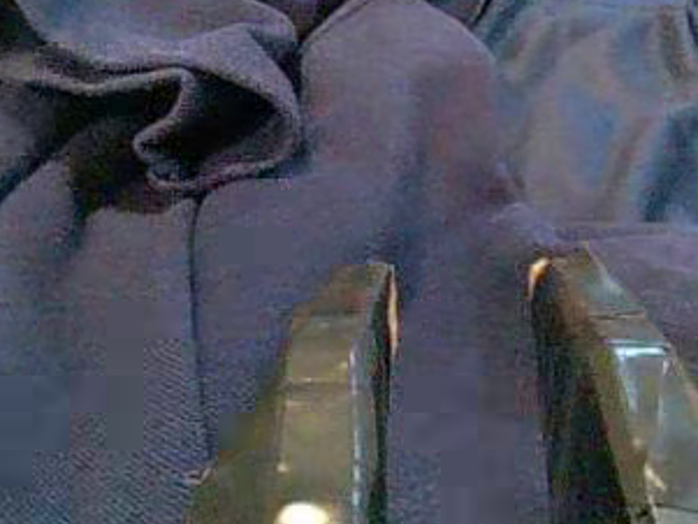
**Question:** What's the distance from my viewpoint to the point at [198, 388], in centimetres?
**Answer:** about 17.6 centimetres

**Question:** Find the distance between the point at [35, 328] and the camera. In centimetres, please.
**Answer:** about 19.3 centimetres

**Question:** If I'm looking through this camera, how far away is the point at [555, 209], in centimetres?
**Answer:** about 22.6 centimetres

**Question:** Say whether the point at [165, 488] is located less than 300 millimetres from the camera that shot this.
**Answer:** yes

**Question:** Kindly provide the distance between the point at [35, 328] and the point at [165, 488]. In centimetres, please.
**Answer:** about 4.9 centimetres

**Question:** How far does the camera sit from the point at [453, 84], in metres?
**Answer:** about 0.225 metres

